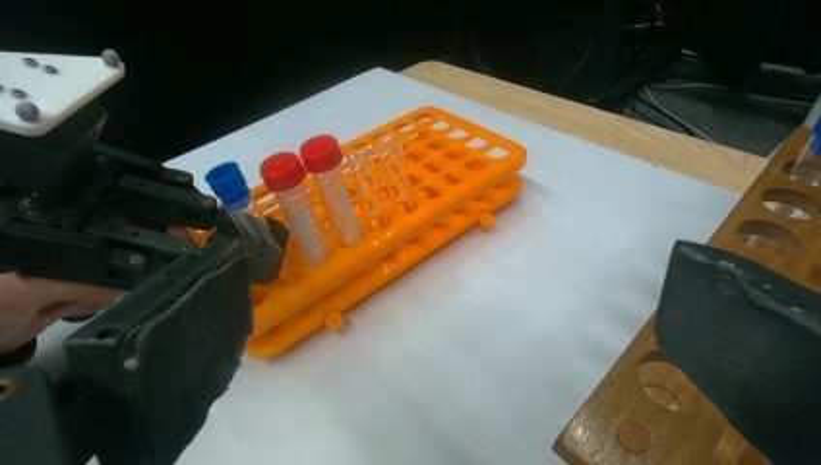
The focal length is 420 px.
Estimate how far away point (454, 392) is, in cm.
23.7
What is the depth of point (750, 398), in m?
0.068
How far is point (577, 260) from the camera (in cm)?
29.6
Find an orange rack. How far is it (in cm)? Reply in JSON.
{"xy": [463, 159], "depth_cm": 31.9}
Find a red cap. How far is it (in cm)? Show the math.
Pixel: (320, 152)
Edge pixels: (302, 160), (339, 148)
Size in the image = sqrt((339 - 302)^2 + (160 - 148)^2) = 39 px
Real size: about 2.0 cm
Depth = focal length * real size / size in the image = 420 * 2.0 / 39 = 21.5 cm
